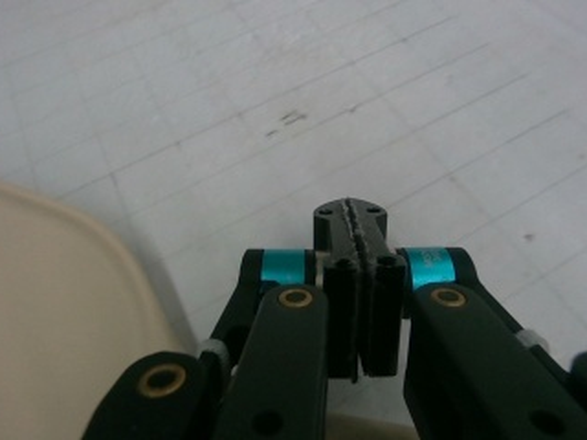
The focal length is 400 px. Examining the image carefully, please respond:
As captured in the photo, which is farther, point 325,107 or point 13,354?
point 325,107

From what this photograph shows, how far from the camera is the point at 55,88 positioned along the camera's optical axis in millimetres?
158

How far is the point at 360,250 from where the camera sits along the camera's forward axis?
0.077 meters

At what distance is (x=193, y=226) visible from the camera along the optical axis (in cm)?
12.3

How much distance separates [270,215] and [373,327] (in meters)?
0.057

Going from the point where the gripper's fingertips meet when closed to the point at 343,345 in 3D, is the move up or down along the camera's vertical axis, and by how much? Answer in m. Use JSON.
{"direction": "down", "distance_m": 0.017}

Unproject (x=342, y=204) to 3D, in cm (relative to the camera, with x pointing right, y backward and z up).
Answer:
(1.1, -9.3, 0.4)

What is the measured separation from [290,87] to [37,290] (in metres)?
0.105

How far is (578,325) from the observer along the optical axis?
98 mm

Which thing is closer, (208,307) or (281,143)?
(208,307)

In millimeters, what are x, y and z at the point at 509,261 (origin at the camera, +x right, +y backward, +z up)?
(59, -108, -11)

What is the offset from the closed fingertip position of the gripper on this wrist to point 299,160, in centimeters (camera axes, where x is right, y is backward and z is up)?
(-1.0, -1.9, 2.6)

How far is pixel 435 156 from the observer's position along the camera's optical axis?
126 millimetres

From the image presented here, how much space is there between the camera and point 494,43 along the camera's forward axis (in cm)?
14.7

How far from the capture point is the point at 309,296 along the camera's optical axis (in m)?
0.066

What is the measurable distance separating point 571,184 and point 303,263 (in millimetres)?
93

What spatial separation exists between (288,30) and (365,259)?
12.3 centimetres

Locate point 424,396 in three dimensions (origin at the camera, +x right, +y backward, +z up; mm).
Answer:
(22, -65, -29)

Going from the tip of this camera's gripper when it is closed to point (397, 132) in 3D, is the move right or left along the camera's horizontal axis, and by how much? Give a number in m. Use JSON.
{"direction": "right", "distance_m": 0.023}

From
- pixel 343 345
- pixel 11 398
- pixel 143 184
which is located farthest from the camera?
pixel 143 184

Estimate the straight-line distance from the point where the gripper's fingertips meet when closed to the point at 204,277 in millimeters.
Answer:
39

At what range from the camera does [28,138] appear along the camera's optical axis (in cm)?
14.7

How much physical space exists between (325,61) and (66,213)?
105 mm

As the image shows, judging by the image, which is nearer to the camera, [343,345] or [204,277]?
[343,345]

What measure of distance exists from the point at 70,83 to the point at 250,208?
0.317 feet

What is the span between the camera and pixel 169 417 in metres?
0.047

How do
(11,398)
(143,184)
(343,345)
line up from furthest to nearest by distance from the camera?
(143,184) → (11,398) → (343,345)
